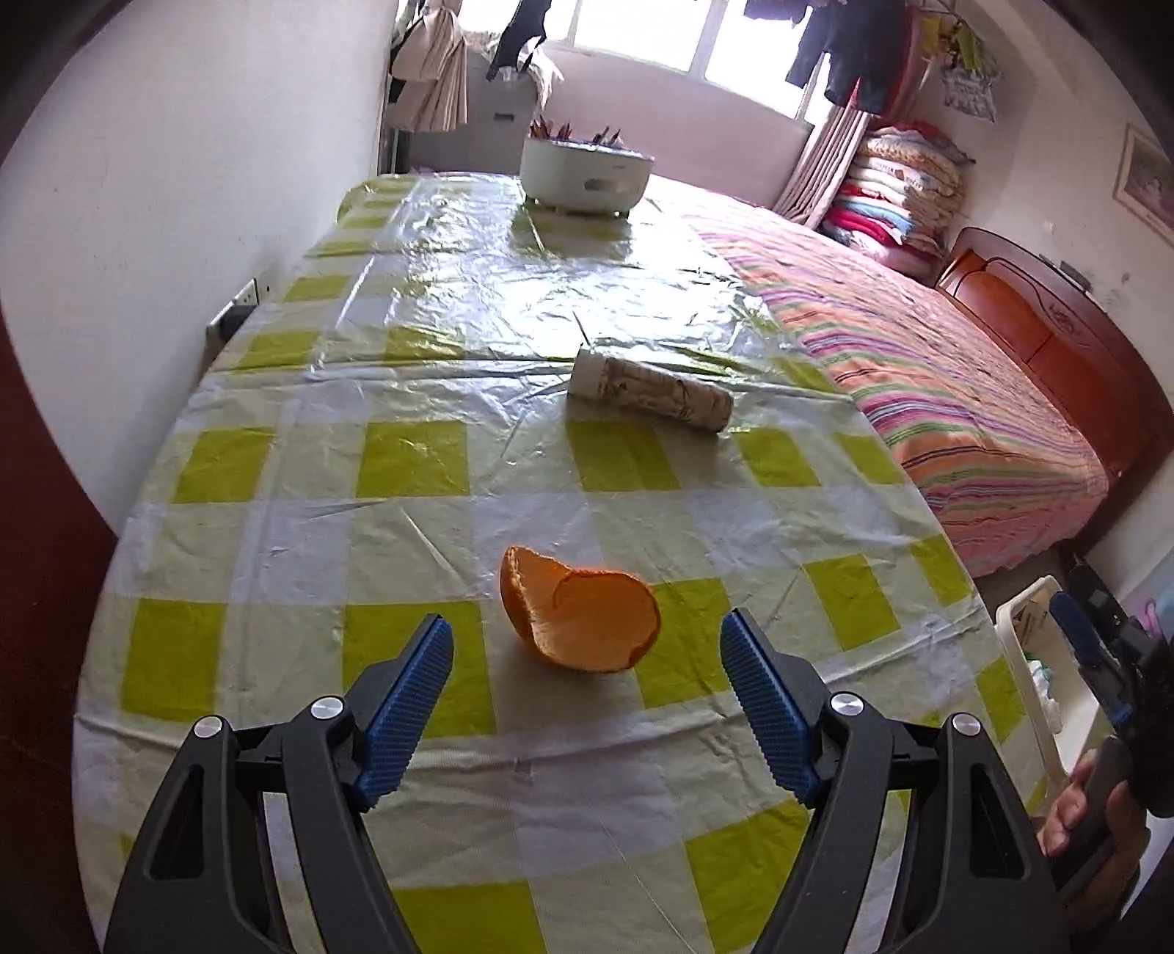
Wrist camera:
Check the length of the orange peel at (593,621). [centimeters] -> I'd say 5.6 centimeters.
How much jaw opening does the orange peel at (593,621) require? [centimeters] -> I'd put it at 3.5 centimeters.
